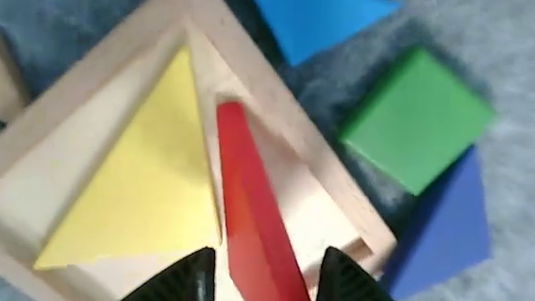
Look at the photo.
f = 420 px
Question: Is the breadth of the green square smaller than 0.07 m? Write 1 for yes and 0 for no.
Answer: 1

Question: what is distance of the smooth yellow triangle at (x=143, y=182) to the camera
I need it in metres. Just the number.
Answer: 0.142

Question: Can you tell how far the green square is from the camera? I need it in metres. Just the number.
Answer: 0.129

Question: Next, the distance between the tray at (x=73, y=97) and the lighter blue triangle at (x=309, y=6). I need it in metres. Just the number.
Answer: 0.072

